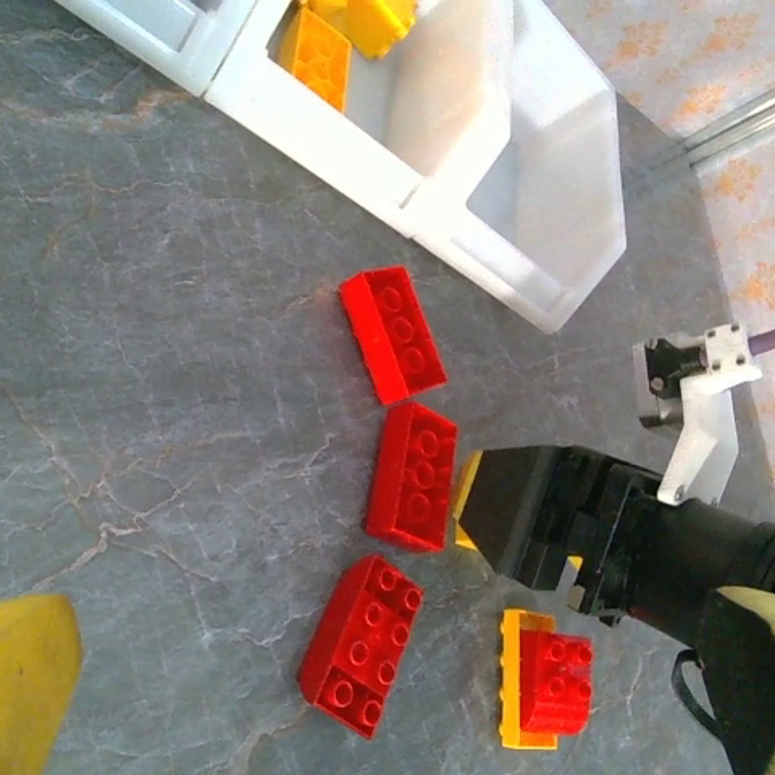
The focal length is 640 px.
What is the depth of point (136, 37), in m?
0.24
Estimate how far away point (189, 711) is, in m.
0.22
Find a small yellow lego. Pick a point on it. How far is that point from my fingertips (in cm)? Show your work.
Where the fingertips would meet: pixel (384, 624), depth ≈ 9.4 cm
Small yellow lego: pixel (314, 55), depth ≈ 31.6 cm
Ahead = object depth - fingertip depth = 31.6 - 9.4 = 22.2 cm
Right of the fingertips ≈ -3.2 cm
Down from the fingertips ≈ -20.1 cm
Straight-line distance = √(ahead² + right² + down²) = √(22.2² + (-3.2)² + (-20.1)²) = 30.1 cm
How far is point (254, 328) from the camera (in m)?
0.28
